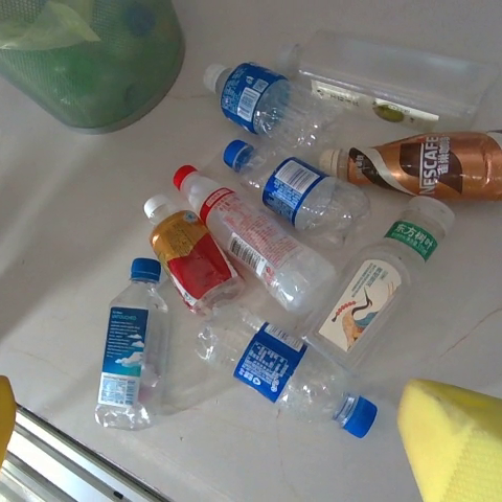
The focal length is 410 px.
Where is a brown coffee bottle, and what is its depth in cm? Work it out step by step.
Position in the image: (432, 166)
Endpoints: (424, 135), (425, 195)
Span in pixels = sqrt((425 - 424)**2 + (195 - 135)**2) = 60 px
Real span ~ 5.0 cm
Depth = focal length * real span / span in pixels = 410 * 5.0 / 60 = 34.2 cm
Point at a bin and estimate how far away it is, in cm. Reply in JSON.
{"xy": [88, 63], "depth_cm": 41.6}
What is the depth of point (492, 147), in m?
0.320
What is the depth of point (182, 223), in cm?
40.2
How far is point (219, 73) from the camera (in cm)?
44.7
